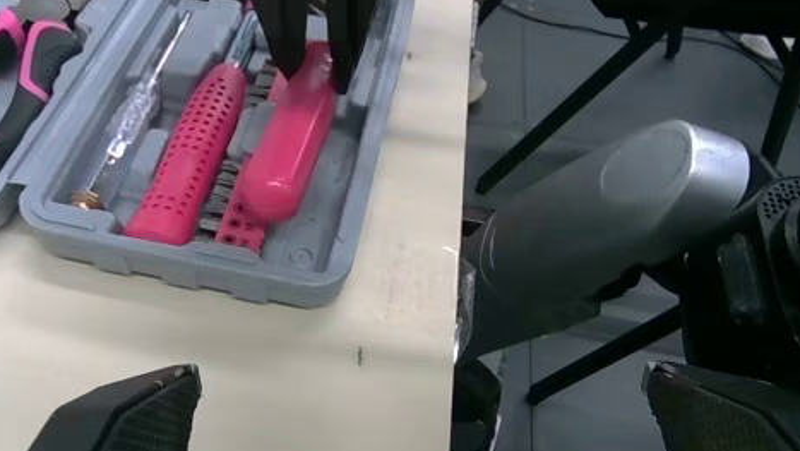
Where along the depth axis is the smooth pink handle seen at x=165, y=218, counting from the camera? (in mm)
It's about 233 mm away.
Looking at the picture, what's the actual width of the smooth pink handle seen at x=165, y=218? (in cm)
The smooth pink handle seen at x=165, y=218: about 2.1 cm.
